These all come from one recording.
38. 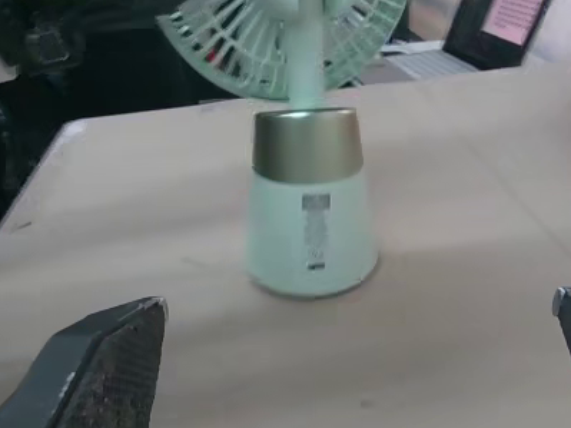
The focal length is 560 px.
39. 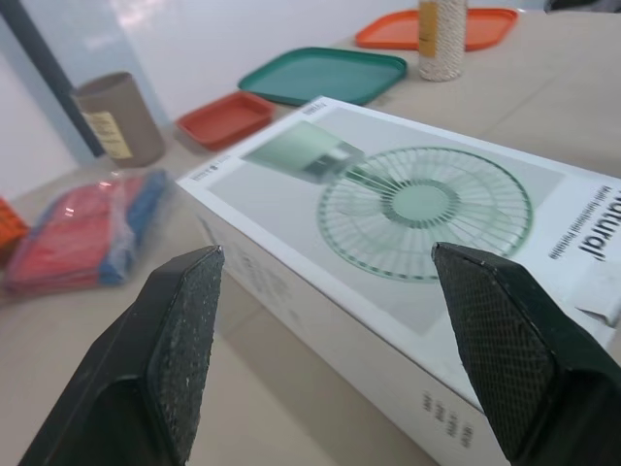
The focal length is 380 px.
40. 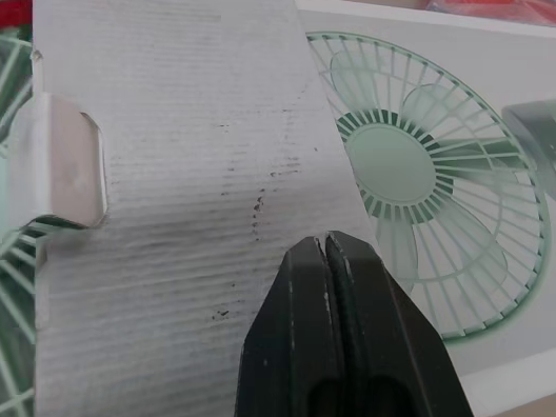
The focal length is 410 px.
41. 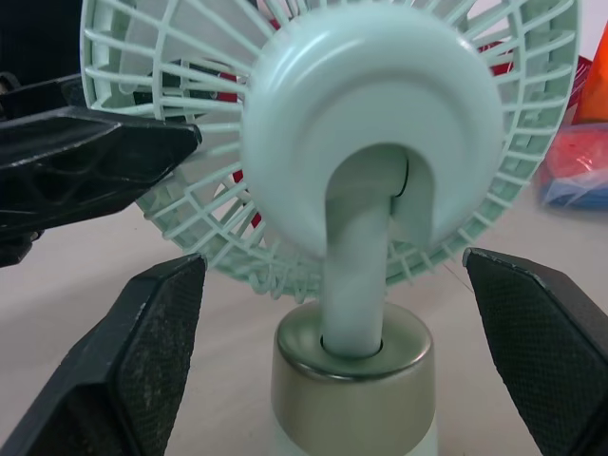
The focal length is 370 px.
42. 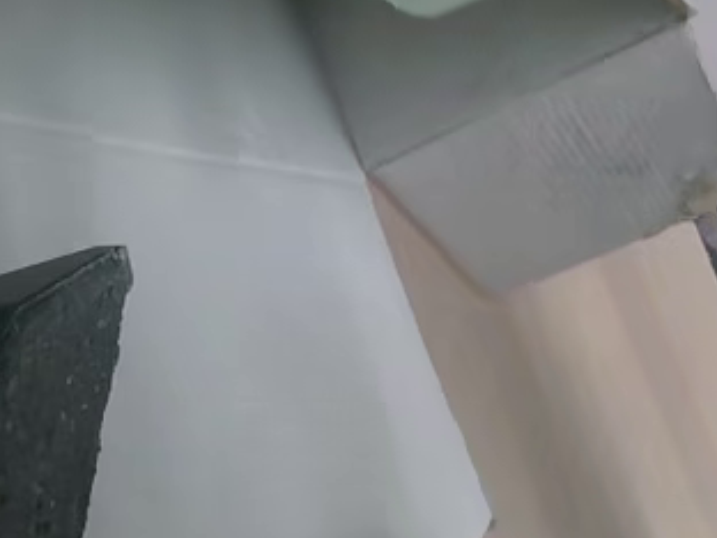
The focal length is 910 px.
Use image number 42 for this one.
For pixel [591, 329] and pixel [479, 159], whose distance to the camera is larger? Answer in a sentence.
That's pixel [591, 329].
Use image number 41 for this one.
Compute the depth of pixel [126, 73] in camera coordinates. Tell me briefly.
Estimated at 0.093 m.
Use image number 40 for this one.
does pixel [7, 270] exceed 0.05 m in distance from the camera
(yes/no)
yes
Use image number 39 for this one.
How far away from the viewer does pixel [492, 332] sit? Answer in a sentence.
Its depth is about 0.074 m.
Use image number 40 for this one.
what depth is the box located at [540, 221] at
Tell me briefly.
Estimated at 0.126 m.
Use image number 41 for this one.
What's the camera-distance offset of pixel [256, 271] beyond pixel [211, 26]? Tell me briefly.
Approximately 0.038 m.
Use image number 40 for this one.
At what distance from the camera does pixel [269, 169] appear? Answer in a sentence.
The camera is 0.111 m from pixel [269, 169].
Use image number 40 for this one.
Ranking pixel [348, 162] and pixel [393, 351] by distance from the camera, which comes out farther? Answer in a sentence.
Pixel [348, 162], it's more distant.
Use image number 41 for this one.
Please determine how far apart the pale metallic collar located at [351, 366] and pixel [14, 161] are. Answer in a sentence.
The distance is about 0.096 m.
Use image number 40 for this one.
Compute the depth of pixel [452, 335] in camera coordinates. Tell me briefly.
Maybe 0.098 m.
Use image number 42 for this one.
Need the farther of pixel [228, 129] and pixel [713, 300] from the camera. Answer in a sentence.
Pixel [713, 300] is the farther one.
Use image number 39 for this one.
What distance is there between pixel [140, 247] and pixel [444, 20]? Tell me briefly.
Close to 0.448 m.
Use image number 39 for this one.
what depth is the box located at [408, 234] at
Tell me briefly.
Depth: 0.188 m.
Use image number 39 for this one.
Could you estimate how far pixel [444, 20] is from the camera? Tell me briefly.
Around 0.483 m.
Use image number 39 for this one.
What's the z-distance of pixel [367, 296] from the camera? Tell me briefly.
Estimated at 0.165 m.
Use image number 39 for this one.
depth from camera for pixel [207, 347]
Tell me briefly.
0.087 m or so.
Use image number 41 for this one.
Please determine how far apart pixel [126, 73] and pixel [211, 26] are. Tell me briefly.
Around 0.025 m.
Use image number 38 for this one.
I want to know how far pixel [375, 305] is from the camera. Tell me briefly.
0.332 m or so.
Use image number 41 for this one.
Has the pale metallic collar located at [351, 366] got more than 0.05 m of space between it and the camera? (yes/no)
yes
